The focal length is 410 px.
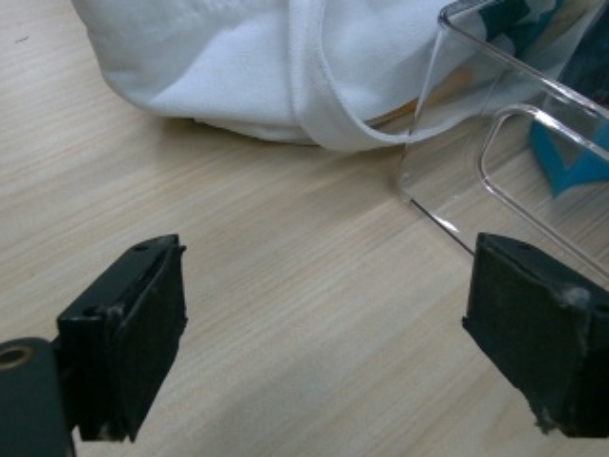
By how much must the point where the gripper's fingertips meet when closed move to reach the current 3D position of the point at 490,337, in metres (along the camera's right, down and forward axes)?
(0.032, 0.016, -0.025)

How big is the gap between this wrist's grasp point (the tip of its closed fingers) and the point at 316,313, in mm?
47

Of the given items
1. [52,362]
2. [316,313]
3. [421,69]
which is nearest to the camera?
[52,362]

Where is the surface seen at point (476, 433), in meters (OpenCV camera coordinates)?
(0.054, 0.065, 0.131)

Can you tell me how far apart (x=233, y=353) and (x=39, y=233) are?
0.101 metres

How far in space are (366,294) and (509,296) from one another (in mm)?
81

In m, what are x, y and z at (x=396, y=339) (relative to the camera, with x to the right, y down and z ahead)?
(0.033, 0.040, 0.149)

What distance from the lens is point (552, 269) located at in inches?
3.06

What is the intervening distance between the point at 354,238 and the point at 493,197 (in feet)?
0.230

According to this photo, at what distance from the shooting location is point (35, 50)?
0.258 metres

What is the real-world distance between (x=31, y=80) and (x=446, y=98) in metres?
0.233

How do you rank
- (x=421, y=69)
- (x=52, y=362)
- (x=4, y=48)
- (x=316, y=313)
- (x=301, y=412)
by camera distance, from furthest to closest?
(x=4, y=48) → (x=421, y=69) → (x=316, y=313) → (x=301, y=412) → (x=52, y=362)

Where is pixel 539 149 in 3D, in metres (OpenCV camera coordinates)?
(0.115, -0.039, 0.203)

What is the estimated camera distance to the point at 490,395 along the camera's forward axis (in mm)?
139

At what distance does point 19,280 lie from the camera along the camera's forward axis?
157 millimetres

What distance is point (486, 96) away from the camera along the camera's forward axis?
13.7 centimetres

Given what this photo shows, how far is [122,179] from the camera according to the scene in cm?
19.2

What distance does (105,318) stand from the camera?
6.3cm

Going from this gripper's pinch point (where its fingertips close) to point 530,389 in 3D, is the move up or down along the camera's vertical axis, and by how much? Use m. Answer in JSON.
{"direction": "down", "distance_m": 0.022}

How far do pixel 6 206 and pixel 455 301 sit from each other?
19.6 centimetres

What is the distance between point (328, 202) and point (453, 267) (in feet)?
0.198

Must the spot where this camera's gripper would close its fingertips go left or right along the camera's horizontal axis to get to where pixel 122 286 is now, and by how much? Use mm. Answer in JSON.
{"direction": "left", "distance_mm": 39}

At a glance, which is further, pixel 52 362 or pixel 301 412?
pixel 301 412

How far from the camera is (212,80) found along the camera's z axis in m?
0.182

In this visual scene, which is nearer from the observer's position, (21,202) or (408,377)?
(408,377)

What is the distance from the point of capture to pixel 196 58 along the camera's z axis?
0.602 feet

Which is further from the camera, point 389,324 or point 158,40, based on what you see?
point 158,40
